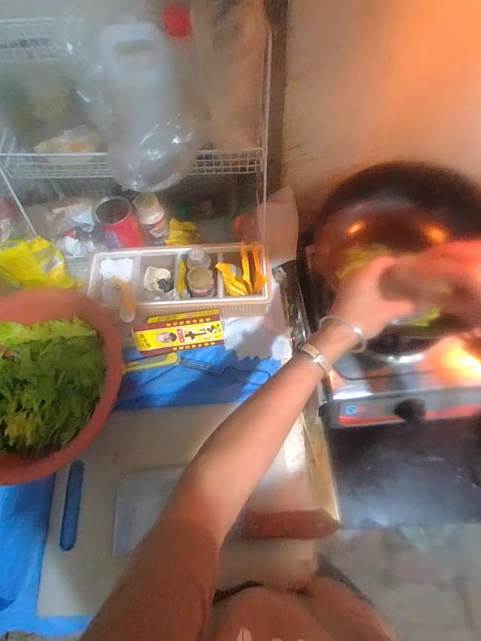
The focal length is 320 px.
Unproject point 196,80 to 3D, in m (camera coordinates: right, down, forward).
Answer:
(-0.053, -0.289, 0.386)

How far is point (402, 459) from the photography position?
2.066 ft

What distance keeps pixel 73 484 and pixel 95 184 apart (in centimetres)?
53.1

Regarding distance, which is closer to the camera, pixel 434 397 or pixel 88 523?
pixel 88 523

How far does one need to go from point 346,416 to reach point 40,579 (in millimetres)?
522

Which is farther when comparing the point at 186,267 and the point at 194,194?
the point at 194,194

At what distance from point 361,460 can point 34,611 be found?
565mm

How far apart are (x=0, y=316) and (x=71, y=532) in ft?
1.142

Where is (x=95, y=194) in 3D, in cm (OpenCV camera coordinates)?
(-29.0, -25.1, 64.3)

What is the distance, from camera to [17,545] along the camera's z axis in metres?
0.474

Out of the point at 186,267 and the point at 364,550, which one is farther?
the point at 364,550

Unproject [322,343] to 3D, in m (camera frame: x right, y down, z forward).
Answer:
(0.094, 0.026, 0.367)

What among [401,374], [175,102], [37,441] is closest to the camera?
[175,102]

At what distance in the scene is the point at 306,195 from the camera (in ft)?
2.212

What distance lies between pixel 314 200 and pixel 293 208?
5.6 centimetres

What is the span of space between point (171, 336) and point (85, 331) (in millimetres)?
142

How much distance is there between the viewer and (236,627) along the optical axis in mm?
233

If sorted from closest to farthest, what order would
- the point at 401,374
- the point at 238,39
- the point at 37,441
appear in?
the point at 238,39 → the point at 37,441 → the point at 401,374

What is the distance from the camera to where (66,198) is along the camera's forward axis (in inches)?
24.78

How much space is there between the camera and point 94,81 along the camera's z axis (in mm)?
375

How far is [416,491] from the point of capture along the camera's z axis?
603 millimetres

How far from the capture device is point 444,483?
23.65 inches

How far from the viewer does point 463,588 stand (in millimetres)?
1097
